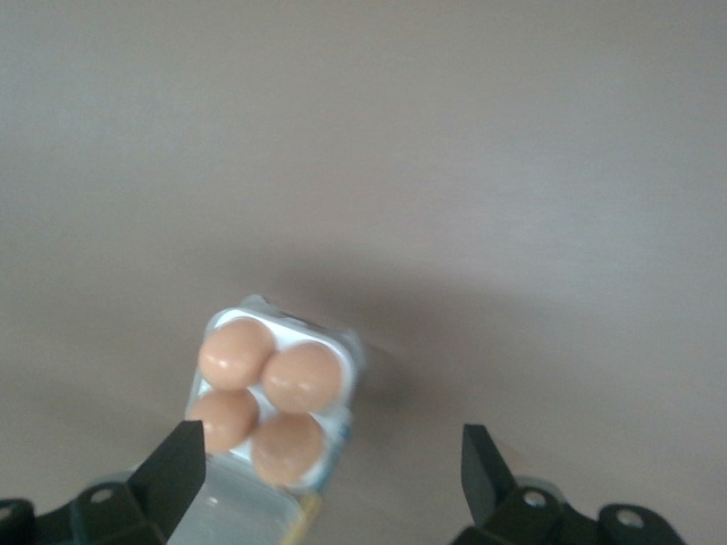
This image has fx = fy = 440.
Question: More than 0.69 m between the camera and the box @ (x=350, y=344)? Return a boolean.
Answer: false

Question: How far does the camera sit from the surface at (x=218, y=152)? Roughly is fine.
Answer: approximately 0.31 m

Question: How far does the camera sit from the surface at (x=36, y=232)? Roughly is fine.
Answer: approximately 0.35 m

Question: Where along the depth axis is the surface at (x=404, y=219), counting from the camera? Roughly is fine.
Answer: approximately 0.28 m

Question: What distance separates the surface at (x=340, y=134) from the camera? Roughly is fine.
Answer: approximately 0.29 m

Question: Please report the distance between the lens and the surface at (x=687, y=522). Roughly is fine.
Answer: approximately 0.25 m

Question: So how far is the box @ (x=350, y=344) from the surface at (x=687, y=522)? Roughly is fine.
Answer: approximately 0.22 m

